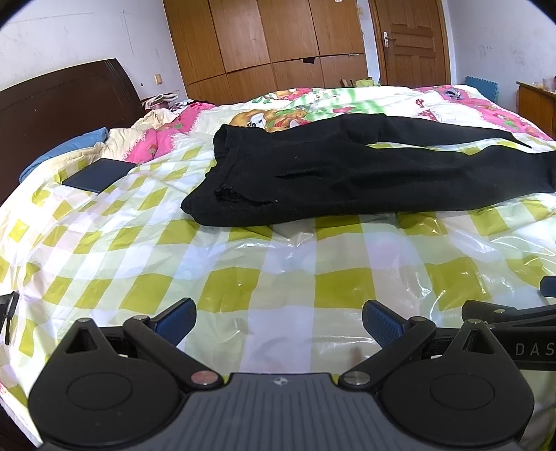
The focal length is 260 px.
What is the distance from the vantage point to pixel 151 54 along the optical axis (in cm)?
143.3

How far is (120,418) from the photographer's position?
0.126 feet

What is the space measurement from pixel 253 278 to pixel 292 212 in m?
0.10

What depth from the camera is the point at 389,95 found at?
86.1cm

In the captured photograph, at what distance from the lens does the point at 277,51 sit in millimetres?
1749

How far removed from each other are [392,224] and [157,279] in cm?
28.3

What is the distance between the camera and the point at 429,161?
0.36 metres

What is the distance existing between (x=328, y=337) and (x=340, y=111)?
789mm

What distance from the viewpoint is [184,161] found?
0.58 metres

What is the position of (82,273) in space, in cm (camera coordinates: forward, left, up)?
(31.5, 30.9, -5.1)

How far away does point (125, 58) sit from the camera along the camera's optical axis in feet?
3.83

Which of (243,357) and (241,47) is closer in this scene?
(243,357)

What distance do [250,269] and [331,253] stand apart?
0.272 feet

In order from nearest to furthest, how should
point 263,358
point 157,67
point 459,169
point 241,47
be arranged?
point 263,358
point 459,169
point 157,67
point 241,47

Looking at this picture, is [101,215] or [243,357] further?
[101,215]

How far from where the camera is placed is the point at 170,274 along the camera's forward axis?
27.8 centimetres

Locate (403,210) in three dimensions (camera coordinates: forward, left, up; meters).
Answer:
(0.294, -0.152, 0.037)

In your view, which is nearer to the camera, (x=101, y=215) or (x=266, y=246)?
(x=266, y=246)

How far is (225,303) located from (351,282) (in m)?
0.11

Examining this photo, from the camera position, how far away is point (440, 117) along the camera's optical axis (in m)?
0.57

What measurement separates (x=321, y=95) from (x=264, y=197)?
829 millimetres

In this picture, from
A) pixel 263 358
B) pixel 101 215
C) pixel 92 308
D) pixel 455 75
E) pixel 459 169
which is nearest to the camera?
pixel 263 358

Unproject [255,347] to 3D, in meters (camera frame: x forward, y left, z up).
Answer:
(0.183, 0.019, -0.080)
